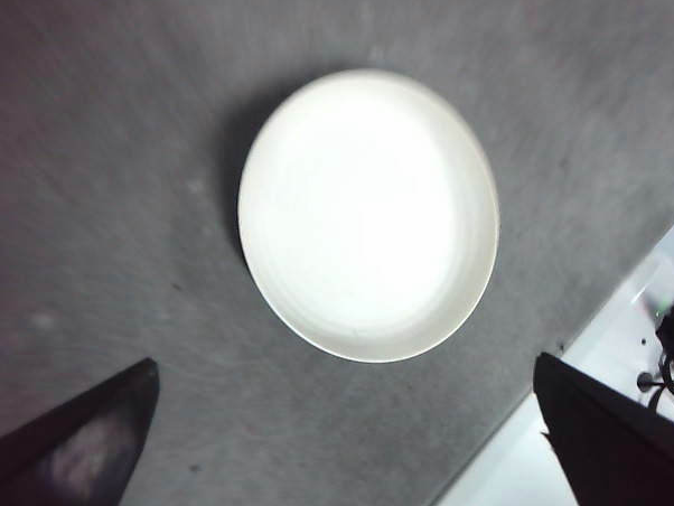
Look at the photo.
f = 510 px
Estimate the camera's range to the spot at (209, 250). In inches, please.
14.0 inches
Estimate the camera's range to the white plate at (368, 214). In inches, please.
15.2 inches
Estimate the camera's range to the spot at (273, 495). In inches, please.
14.4 inches
Estimate the camera's range to the spot at (239, 471). In inches, please.
14.1 inches
Estimate the camera's range to the spot at (518, 123). In inches, please.
17.6 inches
